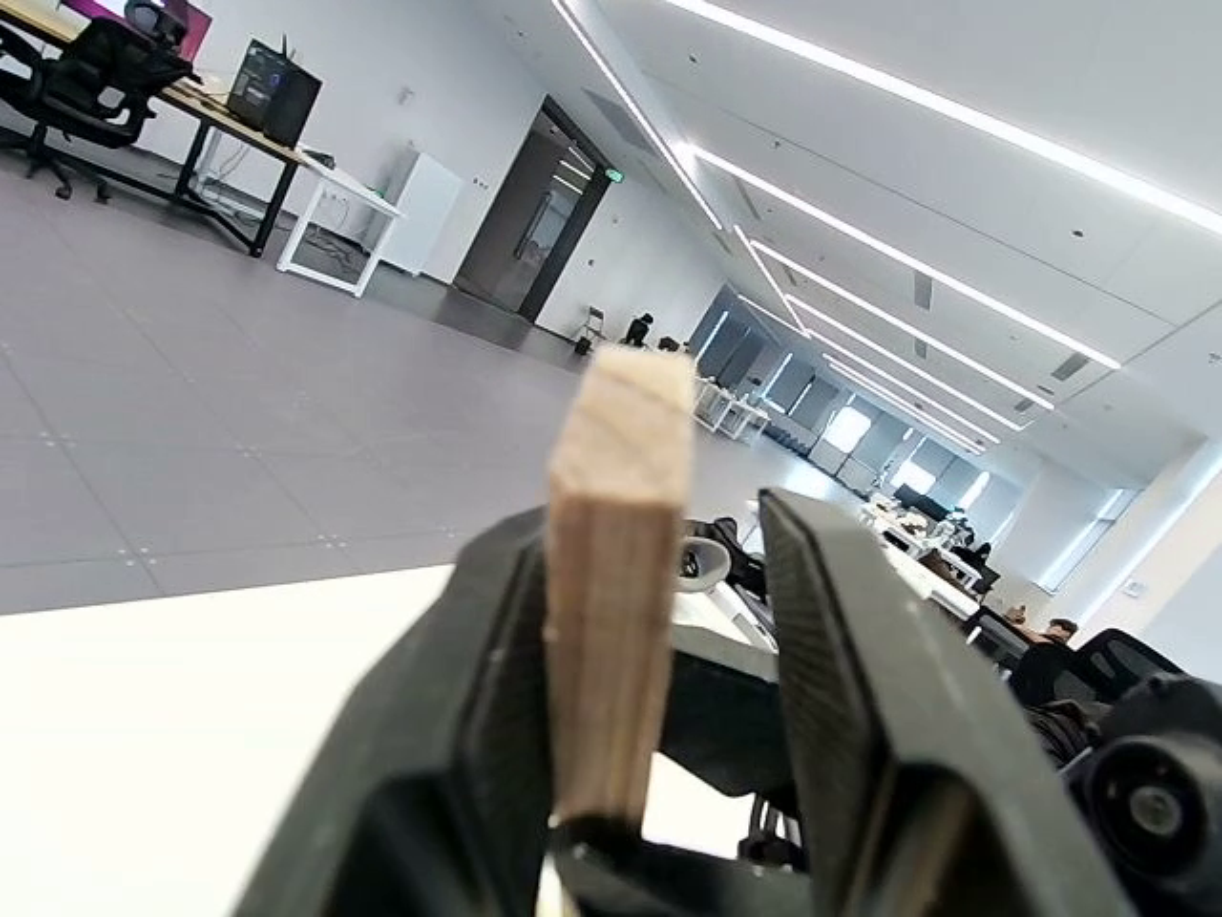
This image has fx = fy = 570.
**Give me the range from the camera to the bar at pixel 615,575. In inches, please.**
3 in

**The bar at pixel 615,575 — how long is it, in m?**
0.07 m

